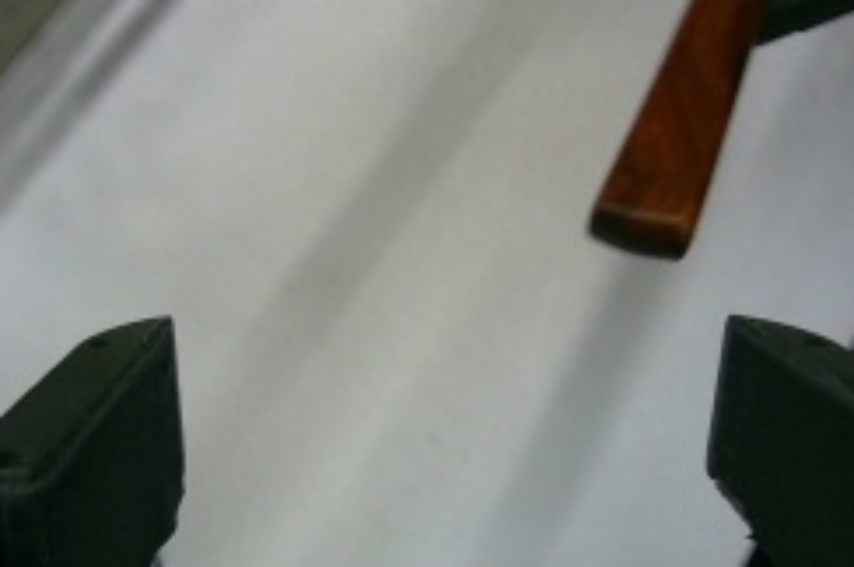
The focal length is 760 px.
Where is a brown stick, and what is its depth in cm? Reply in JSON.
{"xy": [649, 208], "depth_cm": 11.9}
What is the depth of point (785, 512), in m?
0.086
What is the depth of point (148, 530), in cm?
8.9
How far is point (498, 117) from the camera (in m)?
0.225
